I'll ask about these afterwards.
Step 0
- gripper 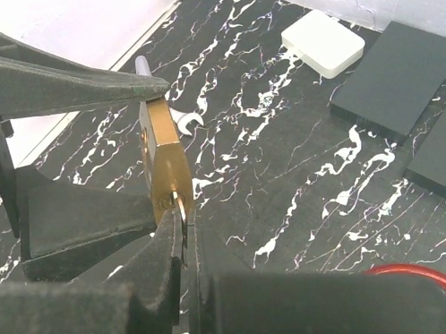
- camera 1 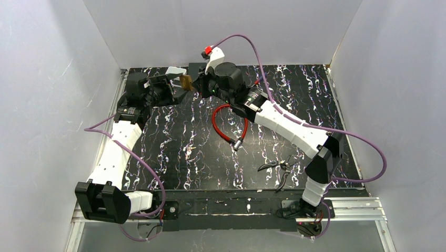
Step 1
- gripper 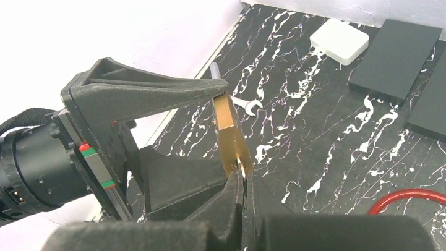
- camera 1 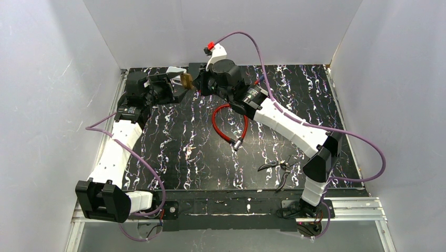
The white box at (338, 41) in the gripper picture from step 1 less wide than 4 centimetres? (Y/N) N
